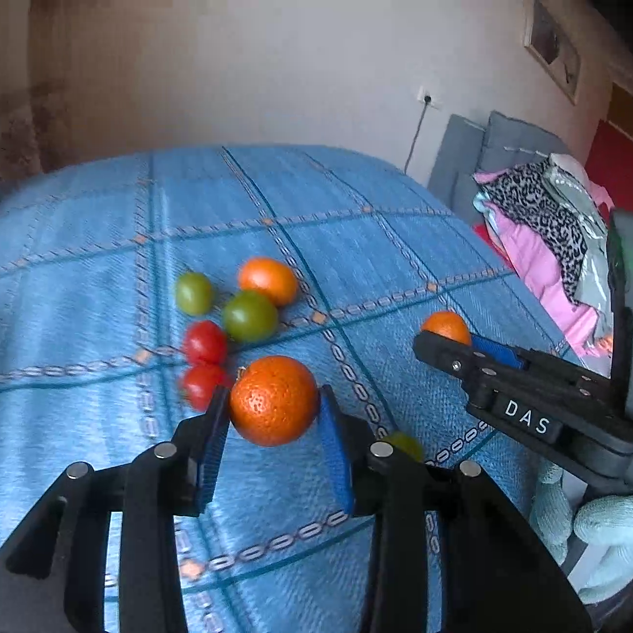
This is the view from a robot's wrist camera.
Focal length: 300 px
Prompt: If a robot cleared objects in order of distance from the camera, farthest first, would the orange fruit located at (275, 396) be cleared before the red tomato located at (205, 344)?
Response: No.

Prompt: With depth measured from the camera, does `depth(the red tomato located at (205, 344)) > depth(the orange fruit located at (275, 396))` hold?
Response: Yes.

